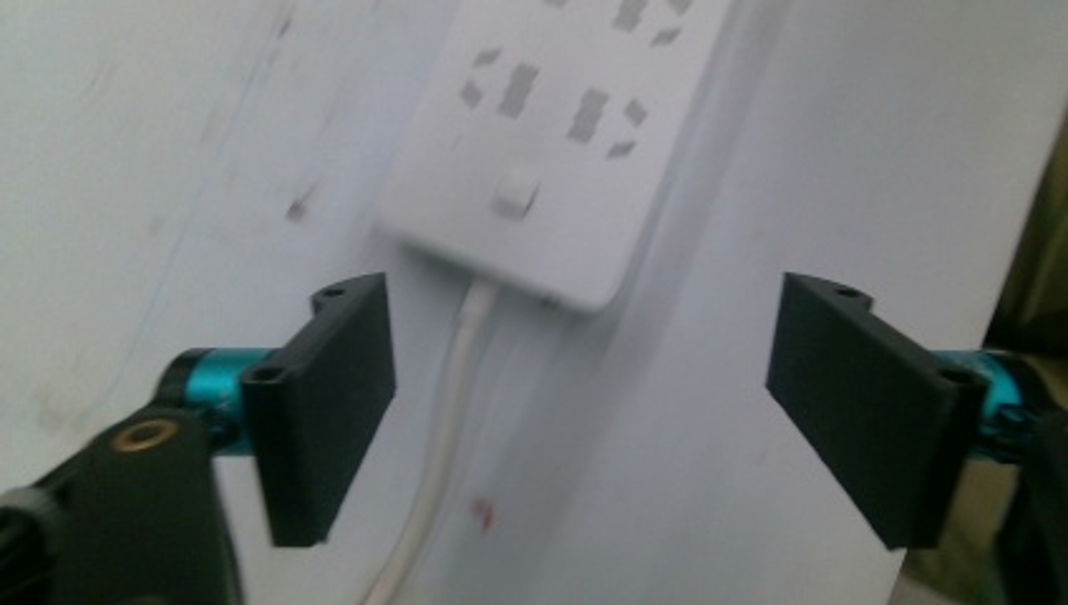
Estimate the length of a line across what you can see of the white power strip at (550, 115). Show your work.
Actual size ≈ 8.3 cm
Opposite edges: (436, 71), (666, 160)
Apparent size = √((666 − 436)² + (160 − 71)²) = 247 px
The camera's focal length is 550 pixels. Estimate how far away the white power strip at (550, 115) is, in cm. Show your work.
Distance from the camera = focal length × actual size ÷ apparent size = 550 × 8.3 ÷ 247 = 18.5 cm
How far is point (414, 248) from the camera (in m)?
0.211
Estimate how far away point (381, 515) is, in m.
0.204
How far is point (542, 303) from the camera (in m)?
0.206
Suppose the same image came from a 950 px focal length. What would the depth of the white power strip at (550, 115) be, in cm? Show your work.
Distance from the camera = focal length × actual size ÷ apparent size = 950 × 8.3 ÷ 247 = 31.9 cm
